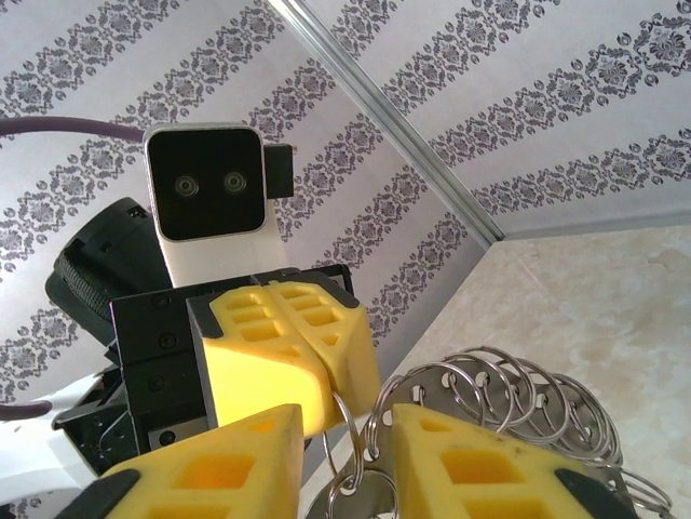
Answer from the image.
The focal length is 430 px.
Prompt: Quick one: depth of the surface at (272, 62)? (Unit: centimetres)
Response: Maybe 77.0 centimetres.

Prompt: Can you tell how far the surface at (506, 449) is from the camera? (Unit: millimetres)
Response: Roughly 69 millimetres.

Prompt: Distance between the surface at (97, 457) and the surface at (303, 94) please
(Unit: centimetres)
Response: 69.2 centimetres or so.

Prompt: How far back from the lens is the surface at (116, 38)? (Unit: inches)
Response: Somewhere near 26.9 inches.

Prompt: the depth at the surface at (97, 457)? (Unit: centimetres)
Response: Its depth is about 25.3 centimetres.

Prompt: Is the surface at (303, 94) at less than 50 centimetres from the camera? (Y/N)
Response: N

